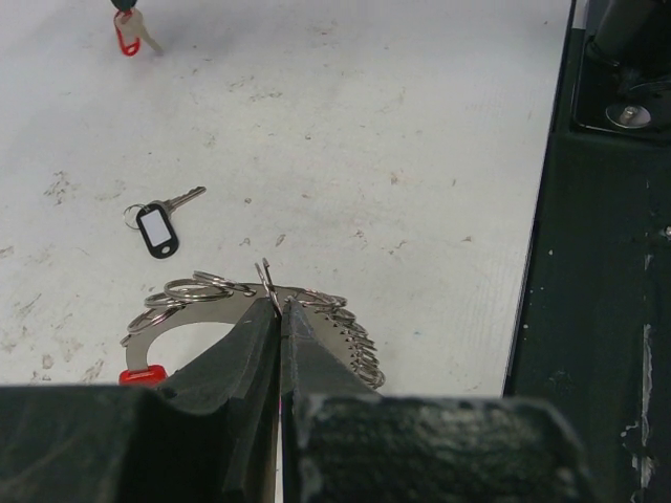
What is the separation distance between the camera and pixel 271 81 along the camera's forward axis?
0.414 meters

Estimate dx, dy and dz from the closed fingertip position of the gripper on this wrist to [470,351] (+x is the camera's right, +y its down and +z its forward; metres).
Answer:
(0.095, 0.039, 0.119)

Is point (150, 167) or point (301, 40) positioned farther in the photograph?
point (301, 40)

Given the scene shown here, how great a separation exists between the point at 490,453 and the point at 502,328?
260mm

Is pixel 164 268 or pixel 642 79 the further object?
pixel 642 79

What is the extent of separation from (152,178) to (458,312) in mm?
249

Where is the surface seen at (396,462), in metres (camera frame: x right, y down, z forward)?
(0.004, 0.014, 0.030)

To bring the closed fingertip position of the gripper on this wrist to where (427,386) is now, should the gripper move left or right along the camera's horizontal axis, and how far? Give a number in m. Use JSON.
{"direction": "right", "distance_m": 0.069}

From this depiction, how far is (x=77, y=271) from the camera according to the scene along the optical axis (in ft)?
0.990

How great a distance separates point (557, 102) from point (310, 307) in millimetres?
327

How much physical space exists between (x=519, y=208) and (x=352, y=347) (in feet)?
0.658

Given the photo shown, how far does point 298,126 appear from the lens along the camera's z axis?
37.8 centimetres

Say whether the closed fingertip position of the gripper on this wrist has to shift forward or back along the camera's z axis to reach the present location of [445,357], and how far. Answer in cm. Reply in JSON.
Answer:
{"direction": "forward", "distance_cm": 11.7}

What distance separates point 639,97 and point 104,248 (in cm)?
42.3

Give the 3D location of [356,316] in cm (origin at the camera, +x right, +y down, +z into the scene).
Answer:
(1.2, 4.0, 27.9)

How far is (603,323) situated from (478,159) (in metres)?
0.142

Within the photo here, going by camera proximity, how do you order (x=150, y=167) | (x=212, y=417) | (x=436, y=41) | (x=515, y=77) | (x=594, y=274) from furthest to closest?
(x=436, y=41) → (x=515, y=77) → (x=150, y=167) → (x=594, y=274) → (x=212, y=417)

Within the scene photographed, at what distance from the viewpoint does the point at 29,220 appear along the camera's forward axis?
12.96 inches

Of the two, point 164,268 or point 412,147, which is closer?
point 164,268

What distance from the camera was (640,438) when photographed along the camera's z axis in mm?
239

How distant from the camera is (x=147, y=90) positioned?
414 millimetres

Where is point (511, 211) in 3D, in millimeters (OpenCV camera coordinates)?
(119, -28, 323)

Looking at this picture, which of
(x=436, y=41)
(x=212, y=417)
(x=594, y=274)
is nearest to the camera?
(x=212, y=417)

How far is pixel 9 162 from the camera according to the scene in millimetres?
366

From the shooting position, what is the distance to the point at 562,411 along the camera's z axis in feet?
0.811

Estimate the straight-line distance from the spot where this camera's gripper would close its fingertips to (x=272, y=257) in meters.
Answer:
0.160

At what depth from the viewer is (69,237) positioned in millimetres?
319
